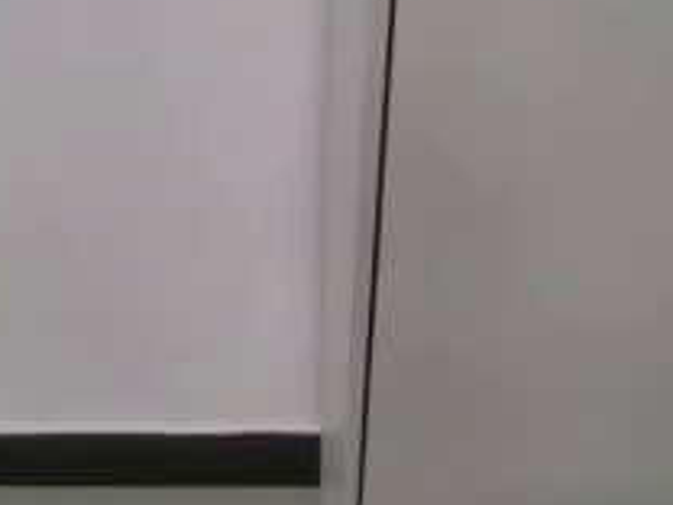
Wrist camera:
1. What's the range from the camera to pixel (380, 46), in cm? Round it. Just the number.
42
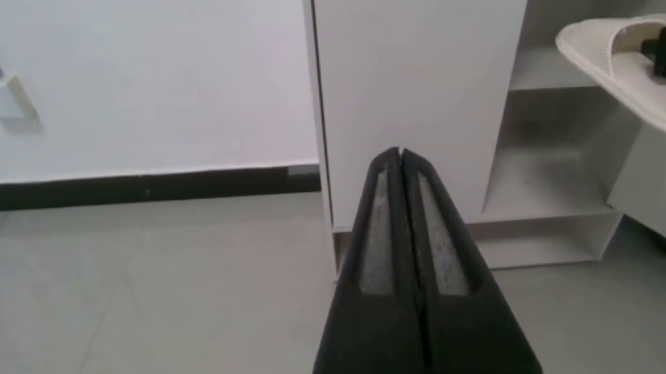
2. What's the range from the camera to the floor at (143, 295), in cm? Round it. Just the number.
73
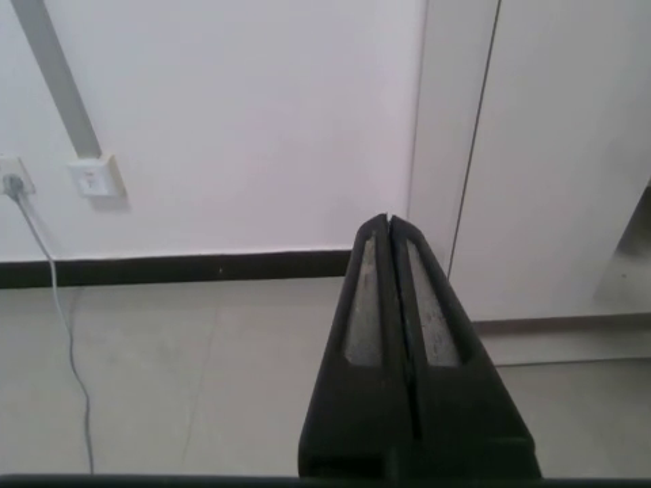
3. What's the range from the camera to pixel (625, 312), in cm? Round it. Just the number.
65
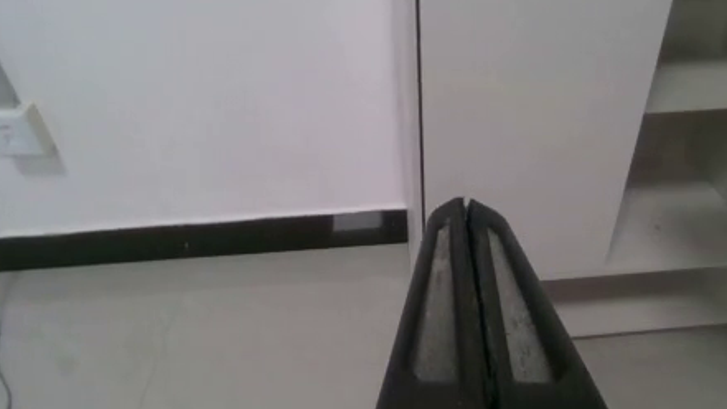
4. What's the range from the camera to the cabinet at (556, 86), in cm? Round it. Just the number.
50
